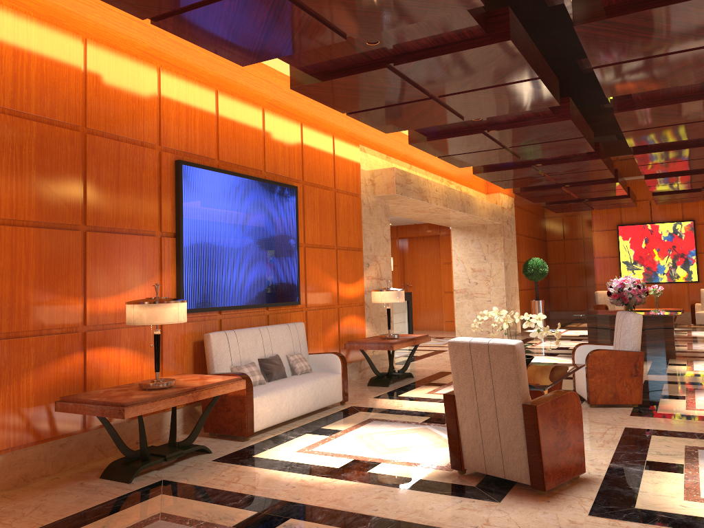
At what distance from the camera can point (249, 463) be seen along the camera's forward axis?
4.71 m

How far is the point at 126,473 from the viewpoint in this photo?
14.3 feet

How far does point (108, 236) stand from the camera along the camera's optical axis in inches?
200

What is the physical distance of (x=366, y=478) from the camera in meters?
4.23

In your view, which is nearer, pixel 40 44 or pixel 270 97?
pixel 40 44

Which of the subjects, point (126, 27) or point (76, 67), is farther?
point (126, 27)

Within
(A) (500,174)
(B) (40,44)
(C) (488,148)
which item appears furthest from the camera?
(A) (500,174)

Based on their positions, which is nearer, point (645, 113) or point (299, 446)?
point (299, 446)

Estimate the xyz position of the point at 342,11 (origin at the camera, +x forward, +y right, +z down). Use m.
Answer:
(4.32, -0.07, -1.62)

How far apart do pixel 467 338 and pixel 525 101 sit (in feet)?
11.5

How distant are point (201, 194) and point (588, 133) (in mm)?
5726

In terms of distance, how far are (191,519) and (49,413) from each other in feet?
5.36

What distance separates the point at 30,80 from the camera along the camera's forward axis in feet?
14.9

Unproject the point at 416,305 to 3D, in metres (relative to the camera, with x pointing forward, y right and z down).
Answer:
(17.60, 1.86, 1.91)

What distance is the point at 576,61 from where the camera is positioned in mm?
7946

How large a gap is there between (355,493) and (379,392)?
372cm

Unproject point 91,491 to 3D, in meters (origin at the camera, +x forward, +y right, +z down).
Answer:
(4.14, -1.77, 1.71)

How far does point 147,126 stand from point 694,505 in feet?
16.5

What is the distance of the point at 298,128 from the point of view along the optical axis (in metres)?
7.72

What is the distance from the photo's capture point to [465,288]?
15177mm

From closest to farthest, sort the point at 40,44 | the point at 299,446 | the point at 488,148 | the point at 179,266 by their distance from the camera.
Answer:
the point at 40,44 → the point at 299,446 → the point at 179,266 → the point at 488,148

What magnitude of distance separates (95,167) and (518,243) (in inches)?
565

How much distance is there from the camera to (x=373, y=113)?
6.92 metres
